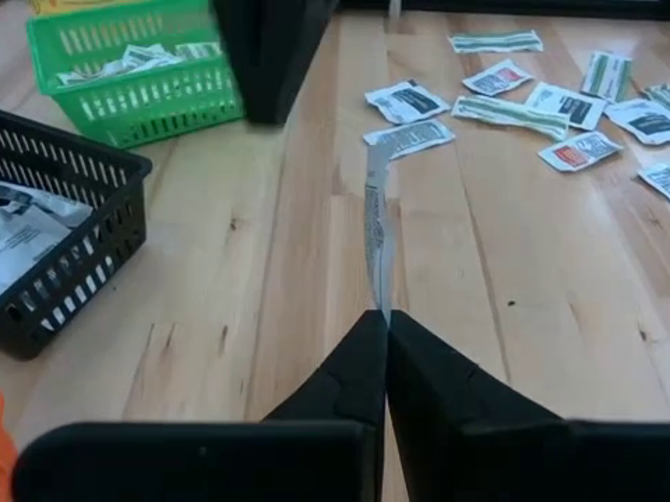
**Question:** Depth reading at pixel (571, 177) (centimetres)? Round it. Just the number.
**Answer:** 31

**Question:** Depth reading at pixel (145, 304) (centimetres)? Round it. Just the number.
**Answer:** 24

**Question:** Depth reading at pixel (631, 352) (centimetres)? Round it. Just the number.
**Answer:** 22

**Question:** Depth reading at pixel (110, 343) (centimetres)? Round it. Just the number.
**Answer:** 22

**Question:** Depth reading at pixel (52, 176) (centimetres)? Round it. Just the number.
**Answer:** 27

**Question:** Depth reading at pixel (377, 356) (centimetres)? Round it. Just the number.
**Answer:** 8

**Question:** How much distance separates the camera from pixel (30, 64) (centimetres)? Round it. Just the number.
**Answer:** 40

